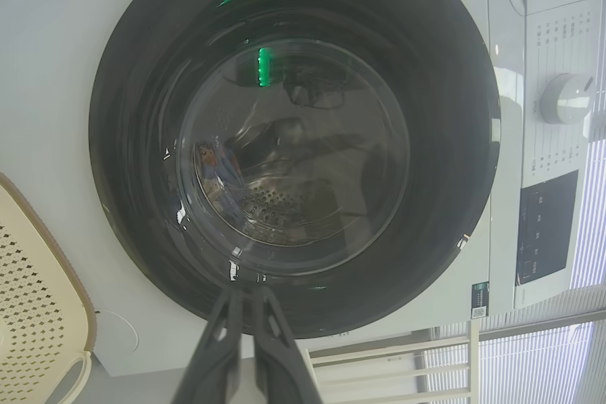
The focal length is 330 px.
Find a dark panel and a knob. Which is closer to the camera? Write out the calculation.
Dark panel: pixel (546, 226), depth ≈ 42.5 cm
Knob: pixel (567, 97), depth ≈ 34.5 cm
Compare the depths: 34.5 < 42.5
Closer to the camera: knob
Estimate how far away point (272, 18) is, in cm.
34.4
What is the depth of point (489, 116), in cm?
33.7
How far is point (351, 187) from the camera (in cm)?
43.0
